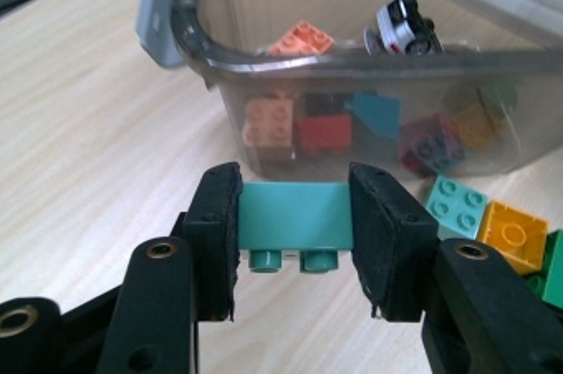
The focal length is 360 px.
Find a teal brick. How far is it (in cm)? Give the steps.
Position in the image: (457, 204)
Edges: (426, 202), (481, 220)
Span in pixels = √((481 − 426)² + (220 − 202)²) = 58 px
Actual span ≈ 3.3 cm
Distance from the camera = focal length × actual span ÷ span in pixels = 360 × 3.3 ÷ 58 = 20.5 cm
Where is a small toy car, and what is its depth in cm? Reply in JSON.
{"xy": [408, 37], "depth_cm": 23.5}
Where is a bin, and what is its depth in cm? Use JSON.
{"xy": [461, 111], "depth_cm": 16.2}
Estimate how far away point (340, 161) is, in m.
0.22
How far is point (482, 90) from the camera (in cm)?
14.6
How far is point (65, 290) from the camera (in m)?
0.22
